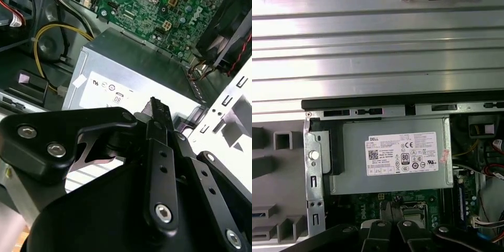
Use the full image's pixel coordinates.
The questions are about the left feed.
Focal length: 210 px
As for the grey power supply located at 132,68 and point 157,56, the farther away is point 157,56.
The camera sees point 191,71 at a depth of 285 mm.
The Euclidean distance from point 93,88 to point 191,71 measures 147 mm.
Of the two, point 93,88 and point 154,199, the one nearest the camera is point 154,199.
